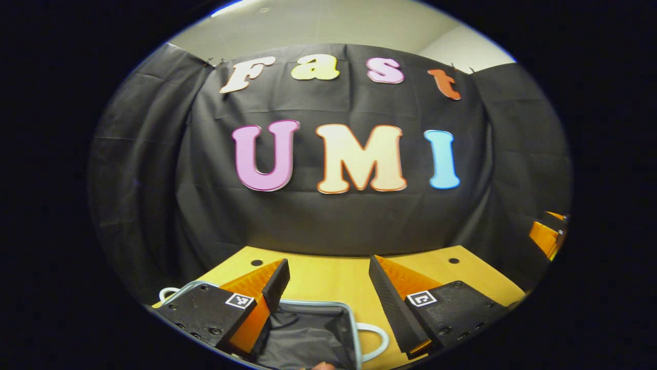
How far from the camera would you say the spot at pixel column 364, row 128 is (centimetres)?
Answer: 60.2 centimetres.
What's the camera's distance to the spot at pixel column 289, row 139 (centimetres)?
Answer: 59.6 centimetres.
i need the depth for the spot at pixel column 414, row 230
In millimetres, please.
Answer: 604 millimetres.
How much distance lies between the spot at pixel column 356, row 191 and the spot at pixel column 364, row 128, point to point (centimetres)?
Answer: 28.5 centimetres.
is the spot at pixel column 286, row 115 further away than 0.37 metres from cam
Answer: Yes.
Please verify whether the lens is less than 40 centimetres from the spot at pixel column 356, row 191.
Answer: No.
